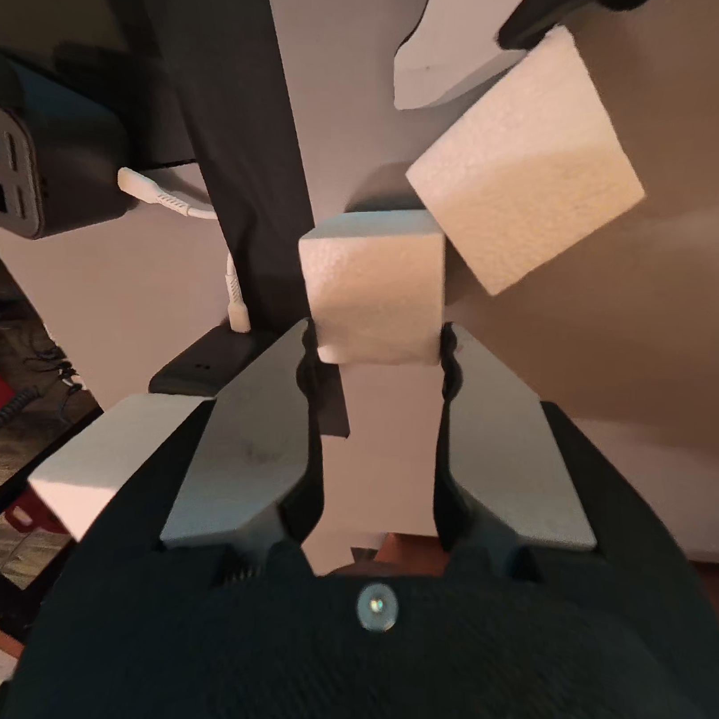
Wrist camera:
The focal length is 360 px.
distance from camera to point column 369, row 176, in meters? 0.153 m from the camera.
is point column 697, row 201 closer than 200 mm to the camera Yes
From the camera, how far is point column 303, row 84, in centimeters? That's 14.1 cm.
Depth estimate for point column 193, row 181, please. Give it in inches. That's 6.8 in.
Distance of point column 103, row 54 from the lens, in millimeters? I'd say 152 mm.
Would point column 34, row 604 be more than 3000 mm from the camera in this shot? No
